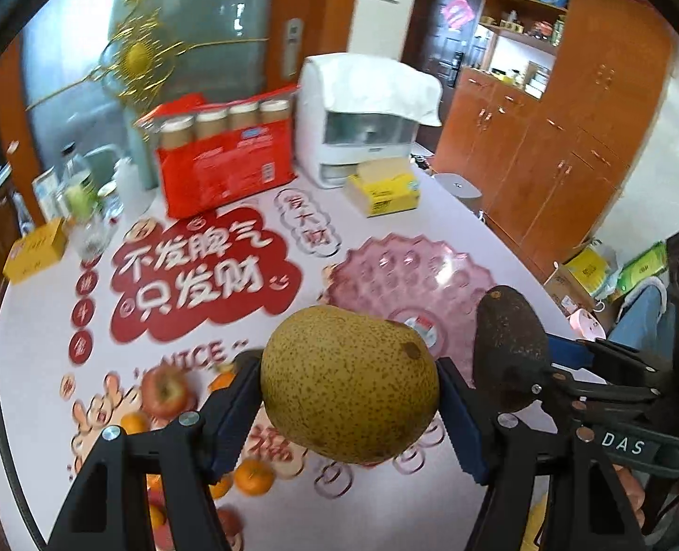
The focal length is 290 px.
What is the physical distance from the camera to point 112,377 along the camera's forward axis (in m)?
0.281

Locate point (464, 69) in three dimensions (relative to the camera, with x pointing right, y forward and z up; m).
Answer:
(0.913, 1.595, 1.546)

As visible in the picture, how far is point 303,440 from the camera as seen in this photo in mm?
84

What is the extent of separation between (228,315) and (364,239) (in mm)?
275

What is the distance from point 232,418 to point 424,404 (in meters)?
0.060

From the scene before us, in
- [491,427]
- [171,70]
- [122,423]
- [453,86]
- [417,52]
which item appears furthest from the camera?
[417,52]

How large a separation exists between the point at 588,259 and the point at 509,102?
3.677ft

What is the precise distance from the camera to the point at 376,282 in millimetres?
416

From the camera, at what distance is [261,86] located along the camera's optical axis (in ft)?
1.827

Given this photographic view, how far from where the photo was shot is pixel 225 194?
51.9 cm

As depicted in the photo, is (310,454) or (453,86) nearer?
(310,454)

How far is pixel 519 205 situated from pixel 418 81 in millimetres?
1533

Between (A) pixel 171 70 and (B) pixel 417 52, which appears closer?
(A) pixel 171 70

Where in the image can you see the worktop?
[32, 392]

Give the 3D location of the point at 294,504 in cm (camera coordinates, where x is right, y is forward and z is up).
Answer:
(-4.9, 23.1, -24.0)

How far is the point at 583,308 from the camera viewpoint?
1142 mm

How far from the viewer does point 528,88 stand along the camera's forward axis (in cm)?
128.9

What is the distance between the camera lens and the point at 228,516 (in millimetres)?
199
